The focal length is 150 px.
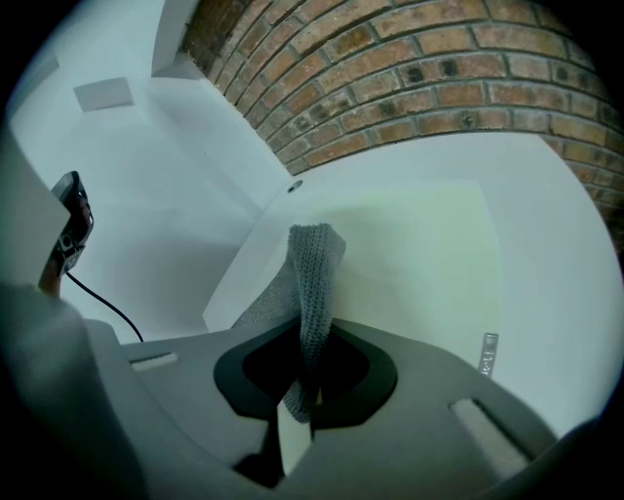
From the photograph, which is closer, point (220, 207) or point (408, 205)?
point (408, 205)

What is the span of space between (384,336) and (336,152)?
0.494 metres

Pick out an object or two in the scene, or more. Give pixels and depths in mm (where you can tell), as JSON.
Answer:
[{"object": "black cable", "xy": [97, 297]}, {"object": "grey knitted cloth", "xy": [310, 284], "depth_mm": 82}, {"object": "pale flat board", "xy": [418, 254], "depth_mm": 159}]

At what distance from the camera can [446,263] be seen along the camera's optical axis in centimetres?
13.4

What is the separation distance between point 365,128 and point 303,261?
0.422m

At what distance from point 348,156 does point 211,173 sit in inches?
17.40

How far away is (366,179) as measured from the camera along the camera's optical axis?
300 mm

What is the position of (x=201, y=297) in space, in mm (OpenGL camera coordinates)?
(-377, -169, -405)

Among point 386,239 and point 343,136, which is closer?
point 386,239

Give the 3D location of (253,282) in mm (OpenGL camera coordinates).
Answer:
(-137, -82, -314)

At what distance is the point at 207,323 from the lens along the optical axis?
33.5 centimetres

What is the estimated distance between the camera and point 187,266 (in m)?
0.372

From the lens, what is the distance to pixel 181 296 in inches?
14.21

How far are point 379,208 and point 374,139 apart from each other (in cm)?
25.3

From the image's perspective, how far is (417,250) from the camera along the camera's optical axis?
6.38 inches

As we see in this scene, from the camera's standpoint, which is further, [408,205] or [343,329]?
[408,205]

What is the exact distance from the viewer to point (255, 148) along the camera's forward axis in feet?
1.548

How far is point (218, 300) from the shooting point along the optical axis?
0.364 m
